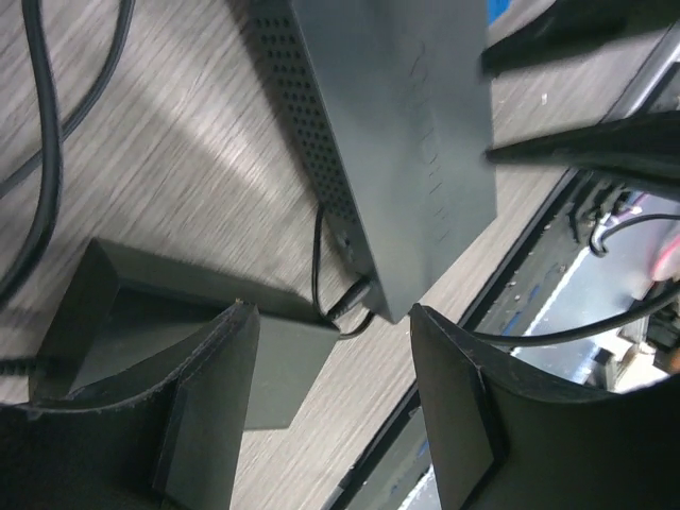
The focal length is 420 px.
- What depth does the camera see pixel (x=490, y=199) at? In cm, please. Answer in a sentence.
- It's roughly 24.5 cm from the lens.
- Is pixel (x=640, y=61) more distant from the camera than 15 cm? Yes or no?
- Yes
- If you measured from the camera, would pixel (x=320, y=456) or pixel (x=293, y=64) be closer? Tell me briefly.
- Should be pixel (x=293, y=64).
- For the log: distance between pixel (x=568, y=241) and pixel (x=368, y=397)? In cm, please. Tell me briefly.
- About 27.9 cm.
